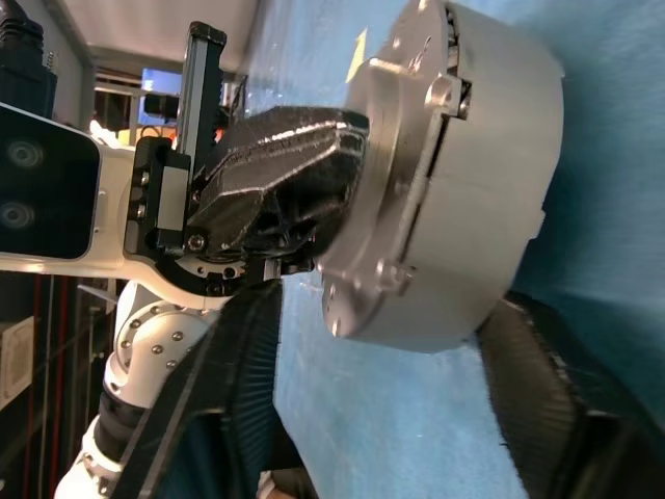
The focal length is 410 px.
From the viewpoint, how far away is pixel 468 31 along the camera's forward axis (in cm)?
8.2

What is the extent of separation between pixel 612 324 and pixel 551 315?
0.02m

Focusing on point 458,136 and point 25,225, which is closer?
point 458,136

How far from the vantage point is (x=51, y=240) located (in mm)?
120

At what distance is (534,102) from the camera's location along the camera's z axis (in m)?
0.08

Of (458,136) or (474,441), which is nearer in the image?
(458,136)

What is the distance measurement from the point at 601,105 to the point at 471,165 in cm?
4.0

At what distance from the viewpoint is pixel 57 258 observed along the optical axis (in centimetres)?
12.3

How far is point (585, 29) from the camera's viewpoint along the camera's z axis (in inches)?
3.74

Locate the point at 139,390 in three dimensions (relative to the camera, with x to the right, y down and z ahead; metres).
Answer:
(-0.100, 0.074, 0.218)

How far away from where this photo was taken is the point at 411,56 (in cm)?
9.1

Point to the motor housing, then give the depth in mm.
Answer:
[457,177], 76 mm

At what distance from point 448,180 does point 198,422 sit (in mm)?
58

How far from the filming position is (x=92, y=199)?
0.13 m

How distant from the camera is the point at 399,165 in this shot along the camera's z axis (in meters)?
0.08

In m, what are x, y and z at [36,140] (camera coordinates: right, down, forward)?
(-0.081, -0.031, 0.114)

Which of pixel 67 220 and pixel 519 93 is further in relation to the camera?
pixel 67 220

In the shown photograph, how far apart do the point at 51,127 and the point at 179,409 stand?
10.0cm
